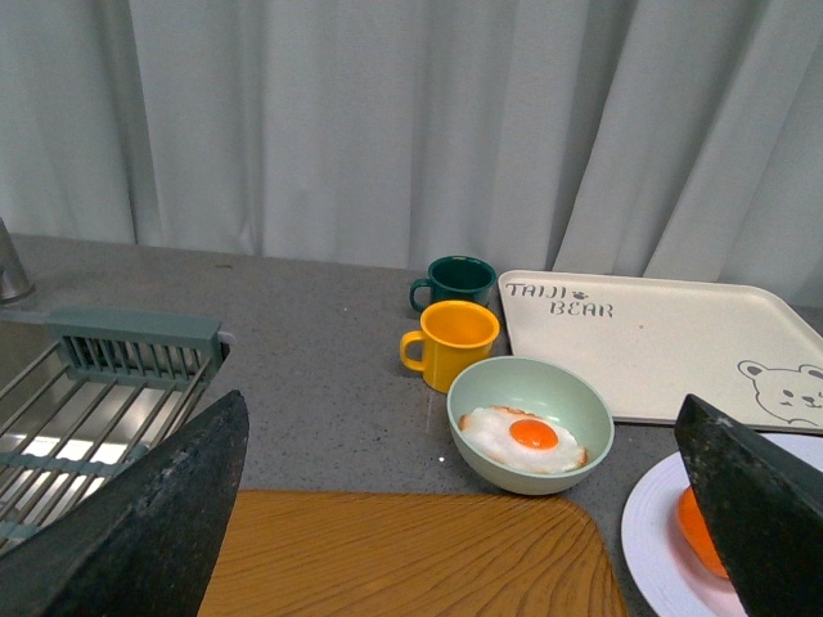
<question>Along the tool's pointing axis, how far past the tip is the plate at (675, 585)? Use a full sentence.</question>
<answer>The forward distance from the fingertips along the approach axis to the plate at (675, 585) is 12.6 centimeters.</answer>
<question>Gripper-to-plate at (675, 585) alignment offset, please. Use a full sentence.</question>
<answer>Pointing the fingers straight at the plate at (675, 585) calls for a shift of 16.8 centimeters right and 26.1 centimeters down.</answer>
